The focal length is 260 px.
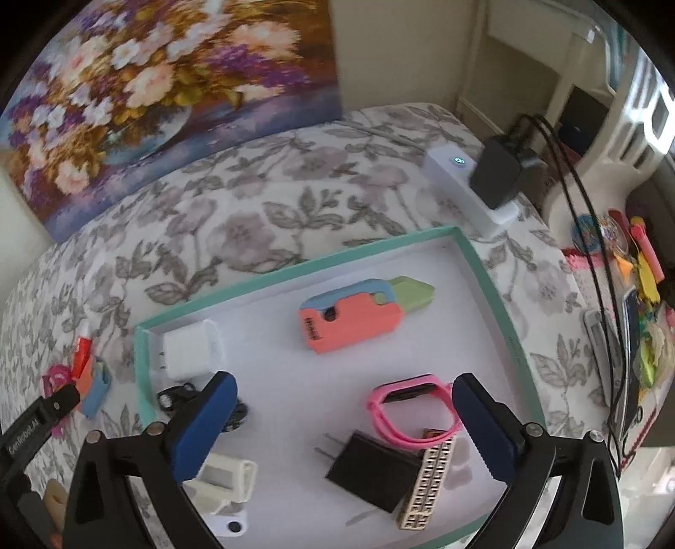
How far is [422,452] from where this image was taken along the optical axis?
0.493 feet

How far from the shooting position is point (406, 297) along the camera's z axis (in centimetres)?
18.8

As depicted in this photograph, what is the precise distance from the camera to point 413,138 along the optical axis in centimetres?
28.9

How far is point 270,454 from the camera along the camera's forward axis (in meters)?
0.16

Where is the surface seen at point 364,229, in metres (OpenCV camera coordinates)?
(0.020, -0.062, 0.231)

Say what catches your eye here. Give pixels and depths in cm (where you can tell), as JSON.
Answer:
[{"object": "flower painting", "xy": [169, 85]}, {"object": "black plug adapter", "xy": [371, 471], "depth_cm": 13.2}, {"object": "white plug adapter", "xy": [190, 349], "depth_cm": 16.6}, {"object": "pink wristband watch", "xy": [405, 412], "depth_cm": 17.0}, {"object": "green blade", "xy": [413, 293], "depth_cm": 19.1}]

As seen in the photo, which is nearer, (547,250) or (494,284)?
(494,284)

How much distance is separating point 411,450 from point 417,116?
1.383 feet

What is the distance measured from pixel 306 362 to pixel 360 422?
0.06 m

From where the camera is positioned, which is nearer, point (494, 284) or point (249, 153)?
point (494, 284)

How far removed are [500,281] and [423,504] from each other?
0.20 metres

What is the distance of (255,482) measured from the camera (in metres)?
0.15

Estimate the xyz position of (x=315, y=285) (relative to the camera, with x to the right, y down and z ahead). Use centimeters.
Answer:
(-2.2, -0.9, 20.7)

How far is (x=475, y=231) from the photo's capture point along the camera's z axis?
231 millimetres

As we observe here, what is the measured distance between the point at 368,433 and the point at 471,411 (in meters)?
0.10

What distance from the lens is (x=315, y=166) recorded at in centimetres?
26.8

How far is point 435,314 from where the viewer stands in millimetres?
197

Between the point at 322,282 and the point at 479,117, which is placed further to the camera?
the point at 479,117
